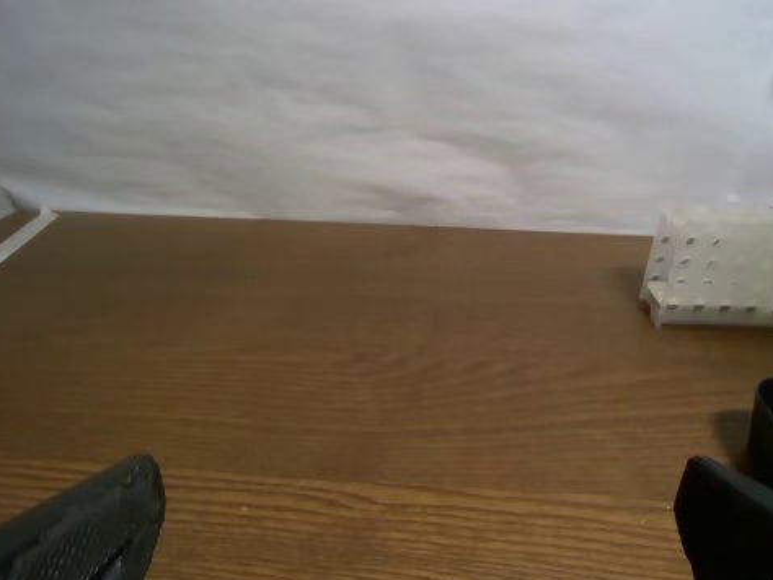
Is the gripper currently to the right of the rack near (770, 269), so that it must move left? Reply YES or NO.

NO

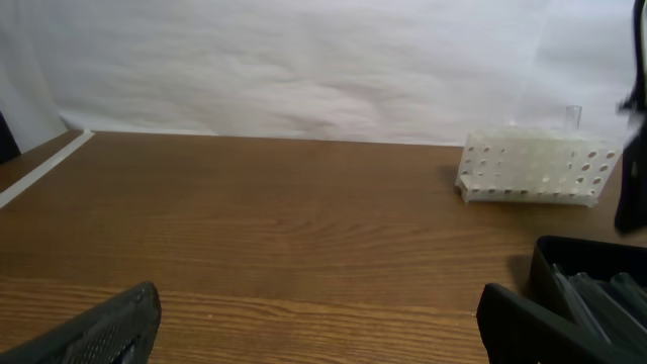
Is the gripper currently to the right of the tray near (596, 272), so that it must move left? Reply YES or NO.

NO

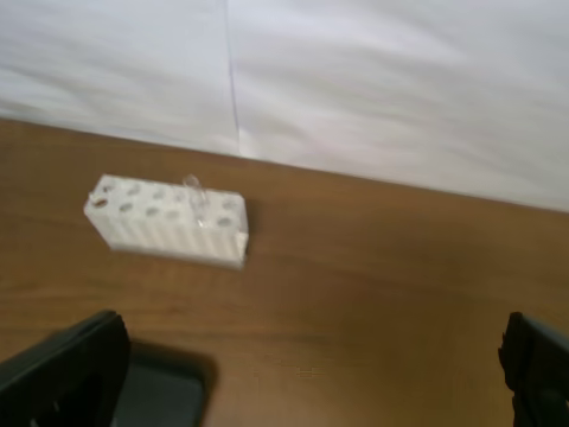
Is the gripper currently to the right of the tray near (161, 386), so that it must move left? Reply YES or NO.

YES

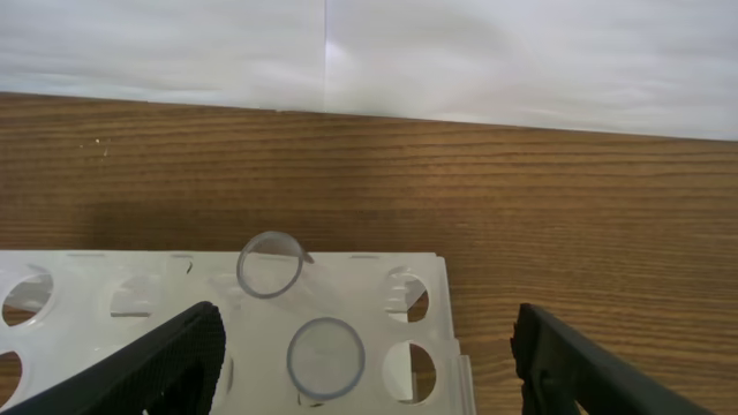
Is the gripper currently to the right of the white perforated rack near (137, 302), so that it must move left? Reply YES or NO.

YES

